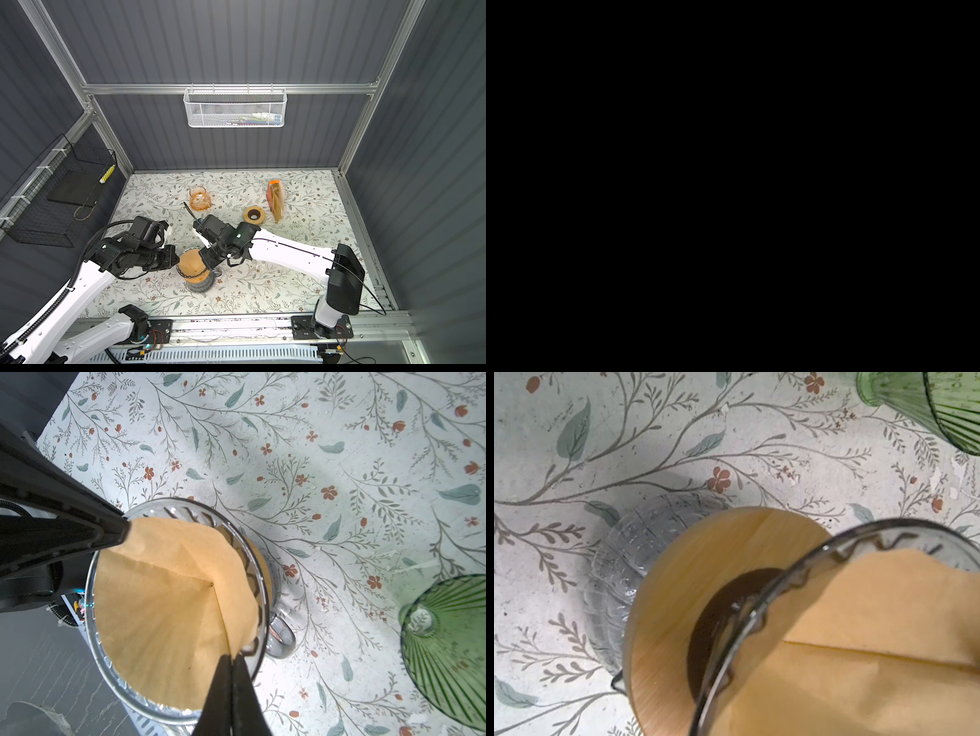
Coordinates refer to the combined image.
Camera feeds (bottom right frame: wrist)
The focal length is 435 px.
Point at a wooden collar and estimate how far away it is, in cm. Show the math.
Location: (671, 609)
Edges: (635, 715), (767, 508)
Span in the image = √((767 − 635)² + (715 − 508)²) = 246 px
Real span ≈ 8.3 cm
Depth = focal length × real span ÷ span in the image = 435 × 8.3 ÷ 246 = 14.7 cm
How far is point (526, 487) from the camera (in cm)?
22.5
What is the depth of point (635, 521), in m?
0.247
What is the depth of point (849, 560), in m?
0.112
